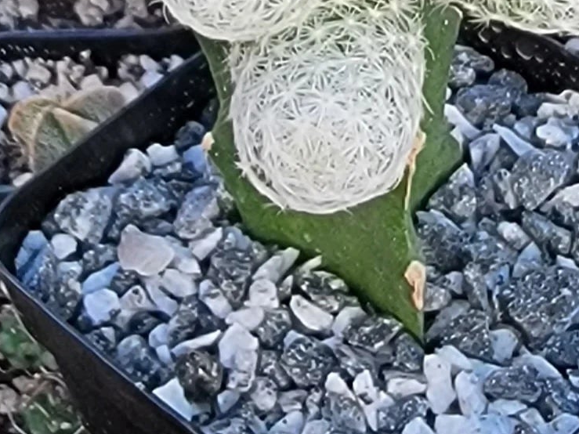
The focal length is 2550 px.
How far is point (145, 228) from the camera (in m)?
0.351
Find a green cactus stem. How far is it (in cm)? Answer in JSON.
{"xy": [363, 220], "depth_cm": 33.0}
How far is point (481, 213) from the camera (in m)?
0.353
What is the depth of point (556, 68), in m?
0.366
